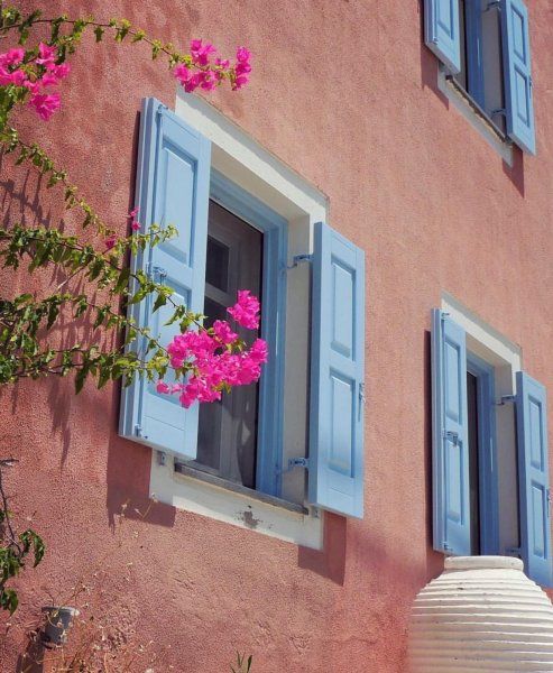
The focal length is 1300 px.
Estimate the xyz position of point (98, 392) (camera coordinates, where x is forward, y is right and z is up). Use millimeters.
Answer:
(4008, -548, -171)

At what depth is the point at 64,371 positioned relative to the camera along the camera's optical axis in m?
3.51

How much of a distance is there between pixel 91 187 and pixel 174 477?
0.98 m

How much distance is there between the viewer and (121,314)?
418 cm

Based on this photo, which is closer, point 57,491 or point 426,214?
point 57,491

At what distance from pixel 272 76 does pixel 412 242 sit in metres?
1.24

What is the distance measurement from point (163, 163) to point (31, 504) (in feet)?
4.36

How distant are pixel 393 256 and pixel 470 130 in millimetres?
1508

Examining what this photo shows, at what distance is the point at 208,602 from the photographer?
4.34m

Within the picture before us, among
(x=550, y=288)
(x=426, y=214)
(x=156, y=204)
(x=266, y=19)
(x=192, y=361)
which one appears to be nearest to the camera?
(x=192, y=361)

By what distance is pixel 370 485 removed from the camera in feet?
17.7

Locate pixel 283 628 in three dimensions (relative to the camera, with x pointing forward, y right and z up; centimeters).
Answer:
(469, 2, -105)

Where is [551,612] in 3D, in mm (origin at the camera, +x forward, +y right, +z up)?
(5191, 1094, -1100)

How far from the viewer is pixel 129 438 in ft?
13.3

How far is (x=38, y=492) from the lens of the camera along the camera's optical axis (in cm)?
371

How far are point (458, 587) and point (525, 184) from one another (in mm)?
3290

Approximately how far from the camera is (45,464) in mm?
3750

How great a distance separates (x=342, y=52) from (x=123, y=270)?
2723 millimetres

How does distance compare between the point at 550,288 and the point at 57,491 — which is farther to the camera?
the point at 550,288

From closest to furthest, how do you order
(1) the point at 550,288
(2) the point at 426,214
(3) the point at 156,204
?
(3) the point at 156,204
(2) the point at 426,214
(1) the point at 550,288

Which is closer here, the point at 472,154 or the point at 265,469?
the point at 265,469

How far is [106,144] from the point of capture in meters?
4.27

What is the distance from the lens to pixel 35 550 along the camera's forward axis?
134 inches
